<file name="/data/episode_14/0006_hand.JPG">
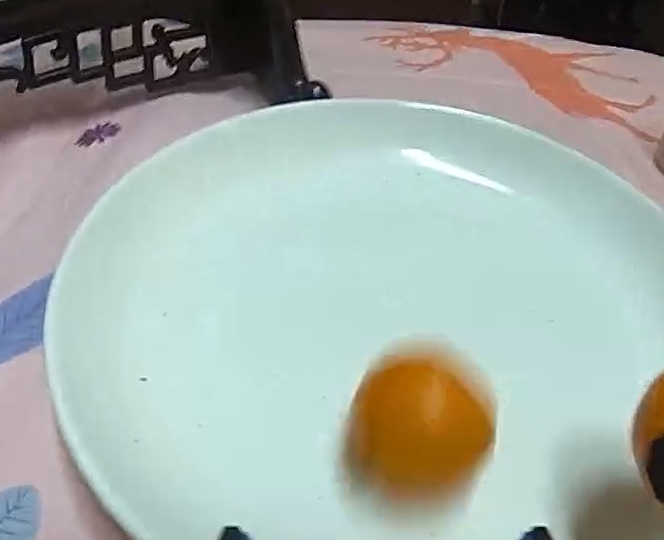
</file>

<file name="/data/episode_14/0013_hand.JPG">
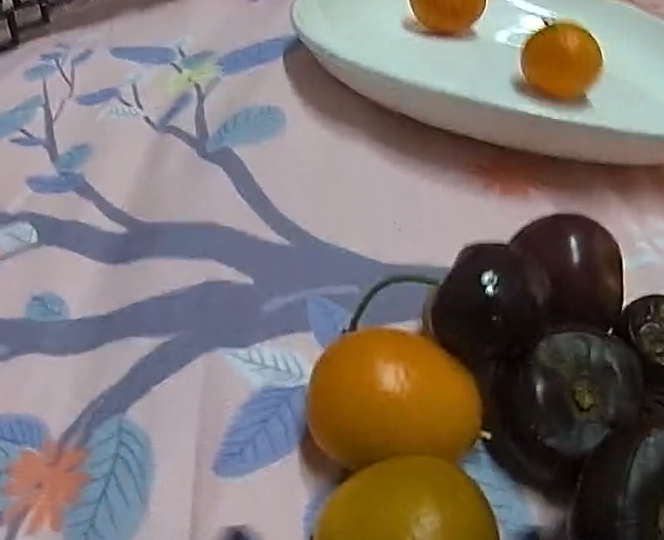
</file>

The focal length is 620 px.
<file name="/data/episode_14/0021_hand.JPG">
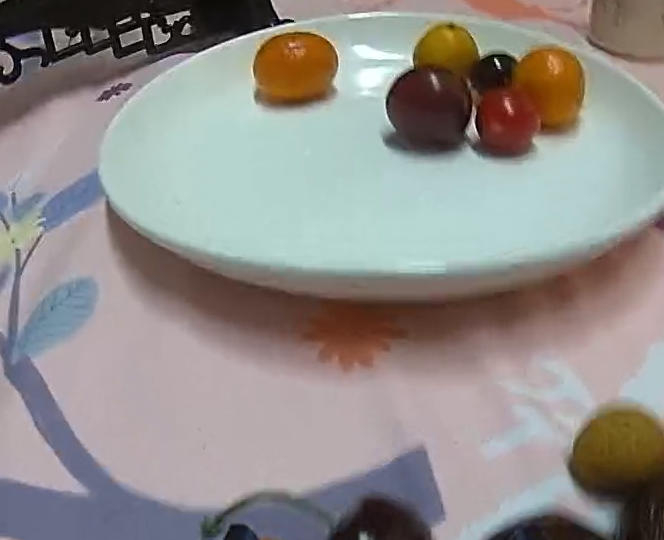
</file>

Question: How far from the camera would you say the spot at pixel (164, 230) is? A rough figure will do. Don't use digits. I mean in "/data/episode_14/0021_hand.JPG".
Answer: Eight inches.

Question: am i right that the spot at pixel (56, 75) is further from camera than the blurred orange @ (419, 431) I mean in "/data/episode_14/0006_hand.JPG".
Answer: Yes.

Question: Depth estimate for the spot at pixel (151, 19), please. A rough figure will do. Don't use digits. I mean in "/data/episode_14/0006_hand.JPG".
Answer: Thirteen inches.

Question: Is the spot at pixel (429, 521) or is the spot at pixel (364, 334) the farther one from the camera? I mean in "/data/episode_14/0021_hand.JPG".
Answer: The spot at pixel (364, 334).

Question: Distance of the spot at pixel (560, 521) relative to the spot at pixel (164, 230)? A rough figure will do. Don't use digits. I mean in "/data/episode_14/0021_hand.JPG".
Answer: Six inches.

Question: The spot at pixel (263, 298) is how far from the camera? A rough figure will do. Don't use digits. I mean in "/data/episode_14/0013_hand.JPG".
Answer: Seven inches.

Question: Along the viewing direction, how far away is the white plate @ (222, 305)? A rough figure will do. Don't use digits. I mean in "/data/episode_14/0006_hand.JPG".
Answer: Nine inches.

